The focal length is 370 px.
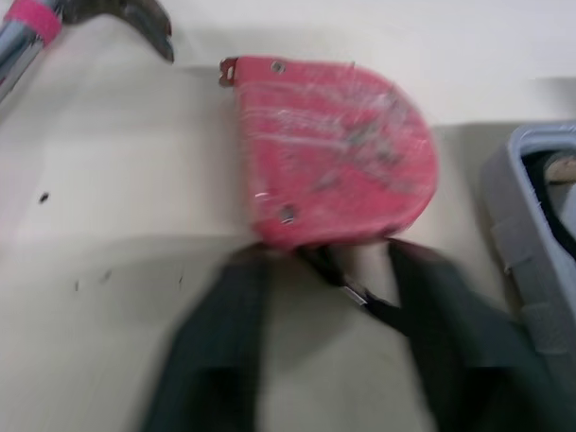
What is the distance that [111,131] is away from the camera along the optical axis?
107 mm

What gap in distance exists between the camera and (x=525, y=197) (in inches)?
3.98

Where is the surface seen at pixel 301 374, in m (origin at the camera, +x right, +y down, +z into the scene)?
(0.003, 0.038, 0.088)

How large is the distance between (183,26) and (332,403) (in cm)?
12.3

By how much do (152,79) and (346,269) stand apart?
8.3 cm

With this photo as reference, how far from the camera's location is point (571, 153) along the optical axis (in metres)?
0.116

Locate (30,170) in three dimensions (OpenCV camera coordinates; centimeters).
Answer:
(-6.8, -1.2, 10.0)

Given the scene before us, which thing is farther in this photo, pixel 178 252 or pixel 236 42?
pixel 236 42

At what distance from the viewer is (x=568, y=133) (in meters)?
0.116

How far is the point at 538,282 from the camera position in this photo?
97 millimetres

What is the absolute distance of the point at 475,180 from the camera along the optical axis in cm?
12.0

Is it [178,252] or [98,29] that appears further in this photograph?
[98,29]

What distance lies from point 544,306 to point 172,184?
0.105 m

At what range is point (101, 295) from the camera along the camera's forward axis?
0.091m

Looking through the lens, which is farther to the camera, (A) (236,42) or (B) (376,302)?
(A) (236,42)

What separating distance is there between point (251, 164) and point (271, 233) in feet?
0.063

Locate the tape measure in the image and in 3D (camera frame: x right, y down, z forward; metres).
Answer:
(335,153), at (0.013, -0.017, 0.100)

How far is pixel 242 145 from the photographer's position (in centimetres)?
9.9
